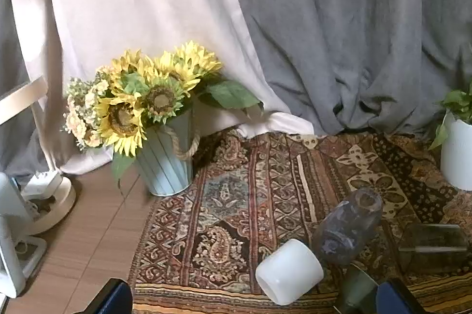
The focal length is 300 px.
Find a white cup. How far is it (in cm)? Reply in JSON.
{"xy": [285, 274], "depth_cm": 33.5}
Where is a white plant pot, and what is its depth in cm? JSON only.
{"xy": [470, 153], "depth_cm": 43.7}
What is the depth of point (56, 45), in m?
0.508
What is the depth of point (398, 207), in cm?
48.1
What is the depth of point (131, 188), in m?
0.598
